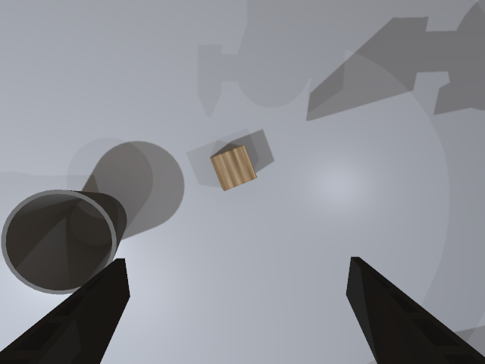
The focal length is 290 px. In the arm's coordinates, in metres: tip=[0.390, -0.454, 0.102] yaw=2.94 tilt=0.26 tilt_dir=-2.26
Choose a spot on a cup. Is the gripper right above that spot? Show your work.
Cup: pixel (62, 238)
Where the gripper would land: (216, 204)
Offset right in the image ≈ -0.139 m
Offset up in the image ≈ -0.023 m
Image right, in the arm's axes = (cos(yaw), sin(yaw)) = (cos(2.94), sin(2.94)) = (-0.980, 0.200)
Image up, in the arm's axes = (-sin(yaw), cos(yaw)) = (-0.200, -0.980)
Move = offset right × image right + offset up × image up = -0.139 × (-0.980, 0.200) + (-0.023) × (-0.200, -0.980) = (0.141, -0.005) m
Goal = tip + move = (0.390, -0.454) + (0.141, -0.005) = (0.531, -0.459) m
Distance to move = √(0.141² + (-0.005)²) = 0.141 m
Lined up (within 0.02 m)? 0.141 ≥ 0.02, so no
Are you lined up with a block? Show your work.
Block: pixel (233, 167)
Where the gripper would land: (216, 204)
Offset right in the image ≈ 0.014 m
Offset up in the image ≈ 0.038 m
Image right, in the arm's axes = (cos(yaw), sin(yaw)) = (cos(2.94), sin(2.94)) = (-0.980, 0.200)
Image up, in the arm's axes = (-sin(yaw), cos(yaw)) = (-0.200, -0.980)
Move = offset right × image right + offset up × image up = 0.014 × (-0.980, 0.200) + 0.038 × (-0.200, -0.980) = (-0.021, -0.034) m
Goal = tip + move = (0.390, -0.454) + (-0.021, -0.034) = (0.369, -0.488) m
Distance to move = √((-0.021)² + (-0.034)²) = 0.040 m
Lined up (within 0.02 m)? 0.040 ≥ 0.02, so no
